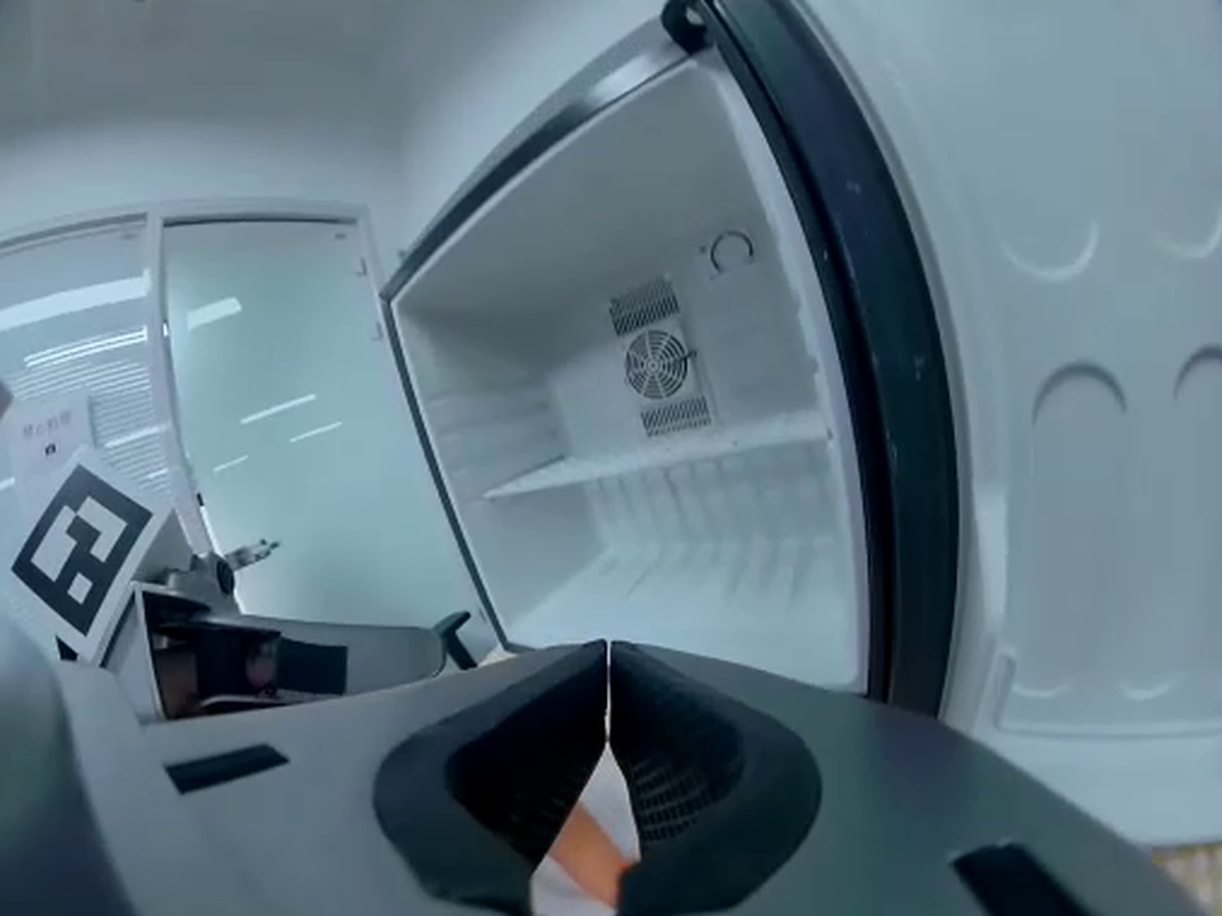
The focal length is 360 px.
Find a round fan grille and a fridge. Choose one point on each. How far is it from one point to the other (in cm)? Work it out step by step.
Round fan grille: at (656, 360), depth ≈ 42.0 cm
Fridge: at (909, 333), depth ≈ 10.4 cm
Gap in the image plane ≈ 9.8 cm
Depth gap = 42.0 - 10.4 = 31.6 cm
Straight-line distance = sqrt(gap in the image plane^2 + depth gap^2) = sqrt(9.8^2 + 31.6^2) = 33.1 cm
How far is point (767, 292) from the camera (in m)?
0.341
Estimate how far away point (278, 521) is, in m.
1.113
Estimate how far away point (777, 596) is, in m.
0.331
